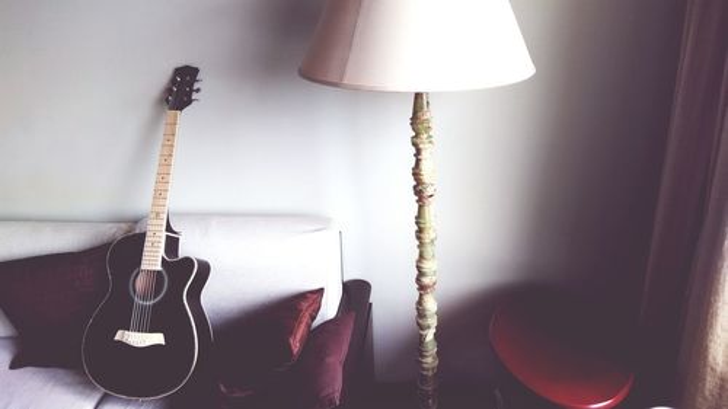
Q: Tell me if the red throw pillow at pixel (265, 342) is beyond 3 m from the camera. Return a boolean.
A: false
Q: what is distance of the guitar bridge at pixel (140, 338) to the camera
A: Around 270.7 cm.
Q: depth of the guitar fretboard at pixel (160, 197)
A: I'd say 281.6 cm.
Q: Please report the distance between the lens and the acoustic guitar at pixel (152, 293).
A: I'd estimate 273.5 cm.
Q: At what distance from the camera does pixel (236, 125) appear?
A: 295.9 cm, roughly.
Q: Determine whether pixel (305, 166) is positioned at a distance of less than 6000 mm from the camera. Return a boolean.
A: true
